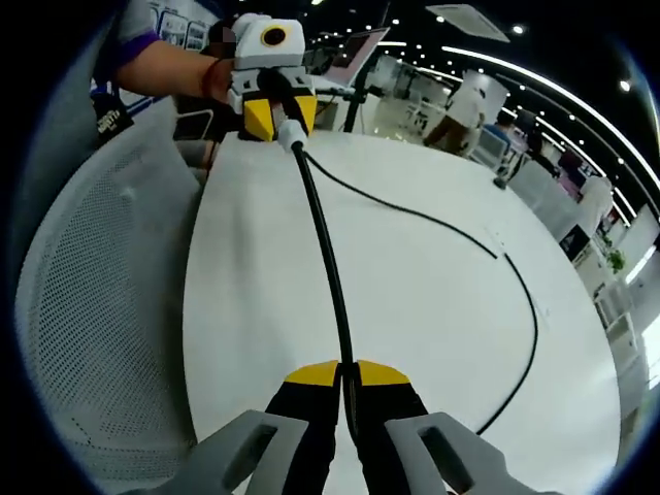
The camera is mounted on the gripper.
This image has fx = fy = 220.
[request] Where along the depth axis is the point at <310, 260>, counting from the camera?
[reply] Approximately 27.0 cm.
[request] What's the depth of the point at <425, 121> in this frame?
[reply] Approximately 356.8 cm.
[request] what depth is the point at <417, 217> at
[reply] Approximately 38.9 cm.
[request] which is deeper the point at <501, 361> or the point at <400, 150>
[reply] The point at <400, 150>.
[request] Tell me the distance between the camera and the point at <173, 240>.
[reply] Approximately 23.2 cm.
